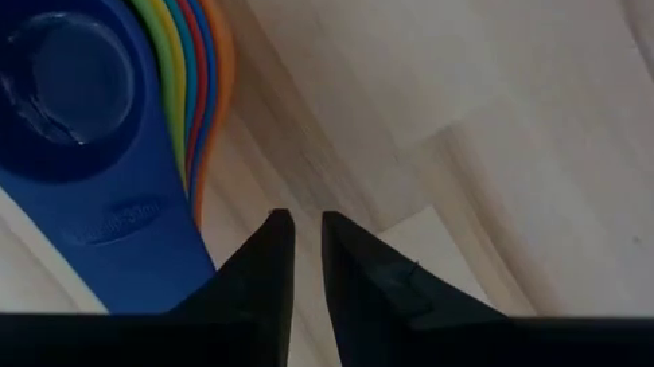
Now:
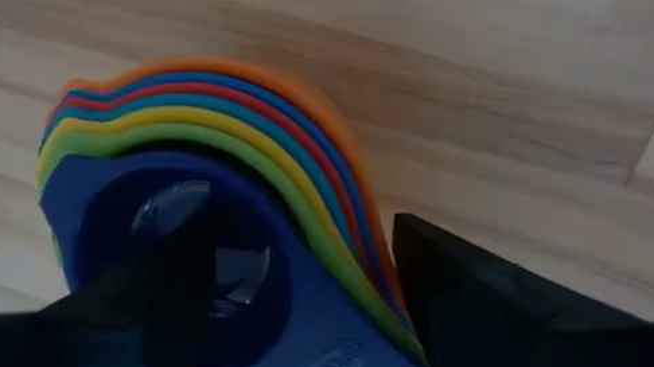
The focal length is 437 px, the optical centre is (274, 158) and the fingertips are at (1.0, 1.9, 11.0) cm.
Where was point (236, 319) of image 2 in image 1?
[62, 148]
